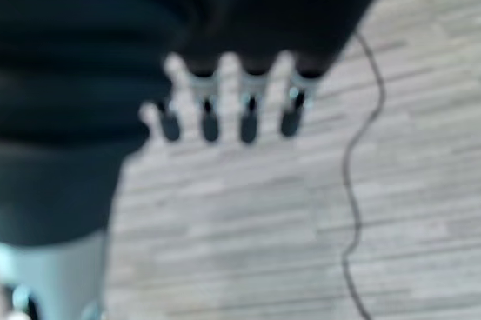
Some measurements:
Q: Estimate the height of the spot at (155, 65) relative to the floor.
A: 56.6 centimetres.
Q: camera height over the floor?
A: 61.3 centimetres.
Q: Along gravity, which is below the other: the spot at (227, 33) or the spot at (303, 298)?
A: The spot at (303, 298).
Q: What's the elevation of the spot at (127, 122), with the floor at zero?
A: 55.8 centimetres.
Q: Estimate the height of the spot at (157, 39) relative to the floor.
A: 57.2 centimetres.
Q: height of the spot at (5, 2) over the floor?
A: 59.3 centimetres.
